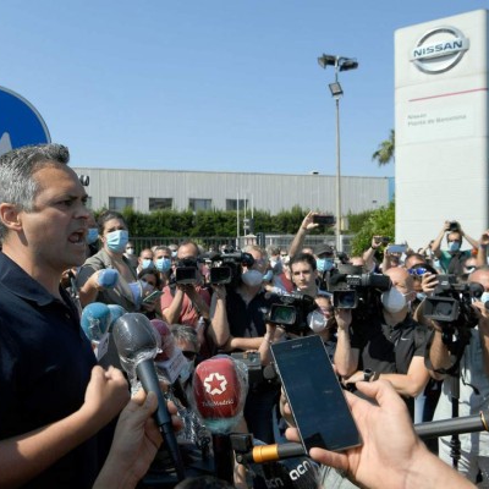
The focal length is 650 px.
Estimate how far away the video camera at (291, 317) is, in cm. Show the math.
Endpoints: (265, 307), (317, 307)
Physical span ~ 33.8 cm
Span in pixels = 317 - 265 = 52 px
Depth = focal length * physical span / span in pixels = 650 * 33.8 / 52 = 422.5 cm
